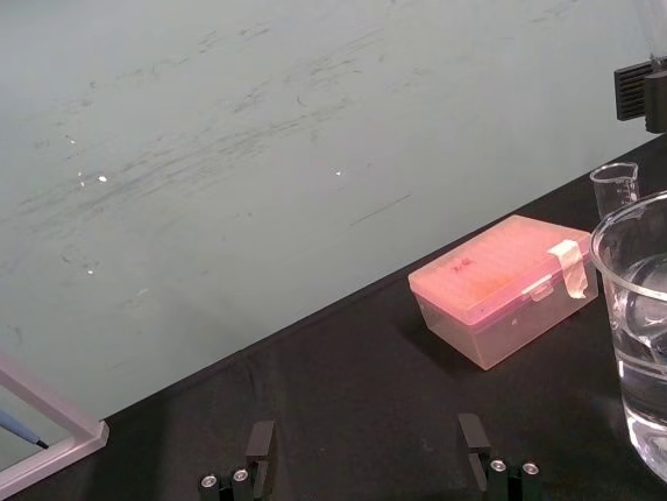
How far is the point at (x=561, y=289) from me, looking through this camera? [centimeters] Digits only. 30.1
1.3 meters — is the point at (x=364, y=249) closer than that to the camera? Yes.
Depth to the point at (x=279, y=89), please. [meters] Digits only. 0.622
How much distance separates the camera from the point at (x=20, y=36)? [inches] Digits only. 20.0
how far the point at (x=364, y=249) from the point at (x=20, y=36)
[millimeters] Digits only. 506
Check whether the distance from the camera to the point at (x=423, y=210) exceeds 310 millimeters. Yes.
